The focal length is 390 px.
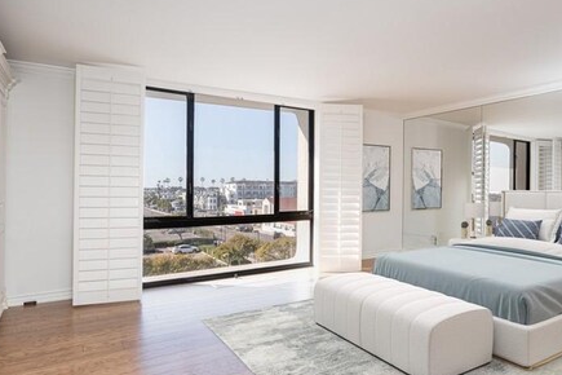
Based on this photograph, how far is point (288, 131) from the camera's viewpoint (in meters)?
5.78

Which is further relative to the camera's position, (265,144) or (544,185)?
(265,144)

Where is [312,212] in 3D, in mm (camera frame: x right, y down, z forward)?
(482, 383, 5904)

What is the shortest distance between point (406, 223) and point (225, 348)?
4.28m

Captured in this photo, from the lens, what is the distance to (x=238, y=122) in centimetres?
543

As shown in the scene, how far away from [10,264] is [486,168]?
567 centimetres

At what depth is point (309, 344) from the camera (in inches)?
120

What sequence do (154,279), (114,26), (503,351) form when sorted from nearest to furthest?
(503,351) → (114,26) → (154,279)

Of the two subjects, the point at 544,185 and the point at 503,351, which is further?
the point at 544,185

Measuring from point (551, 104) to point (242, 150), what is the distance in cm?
390

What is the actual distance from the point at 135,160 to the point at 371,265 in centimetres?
361

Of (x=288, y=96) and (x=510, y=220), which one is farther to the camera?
(x=288, y=96)

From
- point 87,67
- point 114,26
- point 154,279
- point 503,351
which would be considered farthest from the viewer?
point 154,279

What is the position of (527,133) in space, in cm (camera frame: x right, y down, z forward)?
(310, -67, 469)

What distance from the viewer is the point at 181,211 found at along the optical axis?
502 centimetres

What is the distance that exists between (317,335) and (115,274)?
2341 millimetres

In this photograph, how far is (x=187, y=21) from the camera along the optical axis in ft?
10.3

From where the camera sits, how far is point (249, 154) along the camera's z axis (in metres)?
5.48

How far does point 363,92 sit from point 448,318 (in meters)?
3.46

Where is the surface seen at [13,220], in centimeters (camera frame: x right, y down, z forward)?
(-269, 34, 425)

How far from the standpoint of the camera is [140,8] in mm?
2948

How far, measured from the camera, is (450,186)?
18.8 ft

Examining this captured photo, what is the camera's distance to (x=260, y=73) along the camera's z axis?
4.43 m
